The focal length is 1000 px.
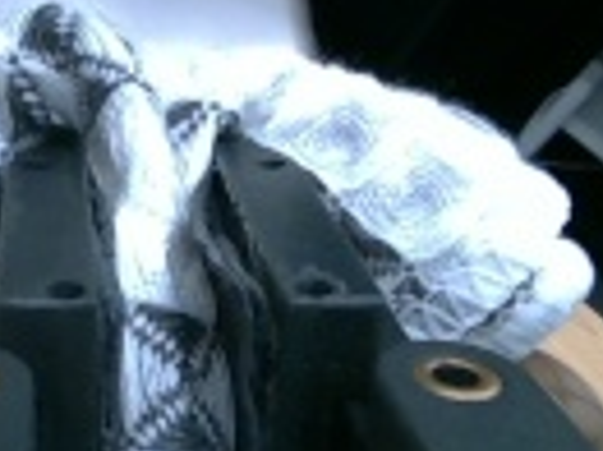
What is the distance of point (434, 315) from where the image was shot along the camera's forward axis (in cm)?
10.2

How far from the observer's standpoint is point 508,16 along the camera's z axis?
1853mm

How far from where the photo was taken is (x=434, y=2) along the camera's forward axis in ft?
5.816

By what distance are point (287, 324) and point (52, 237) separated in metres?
0.021

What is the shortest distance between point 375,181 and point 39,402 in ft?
0.144

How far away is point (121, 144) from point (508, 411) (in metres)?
0.042

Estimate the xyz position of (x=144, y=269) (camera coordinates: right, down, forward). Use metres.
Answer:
(-0.014, 0.004, 0.089)

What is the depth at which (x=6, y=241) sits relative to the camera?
8.0 centimetres

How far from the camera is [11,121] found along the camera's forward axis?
10.0 centimetres

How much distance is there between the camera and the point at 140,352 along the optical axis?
8.5 centimetres

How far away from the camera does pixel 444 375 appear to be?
7.6 centimetres

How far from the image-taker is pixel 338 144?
0.105m

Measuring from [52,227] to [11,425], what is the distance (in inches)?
0.93

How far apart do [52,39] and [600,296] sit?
2.082 metres

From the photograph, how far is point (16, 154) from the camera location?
9.5 centimetres

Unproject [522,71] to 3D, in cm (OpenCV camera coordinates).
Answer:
(38.8, -28.5, 194.9)

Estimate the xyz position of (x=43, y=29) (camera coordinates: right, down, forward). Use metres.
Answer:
(-0.026, -0.020, 0.097)

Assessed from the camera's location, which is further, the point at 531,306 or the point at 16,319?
the point at 531,306

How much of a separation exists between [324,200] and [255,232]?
12 mm
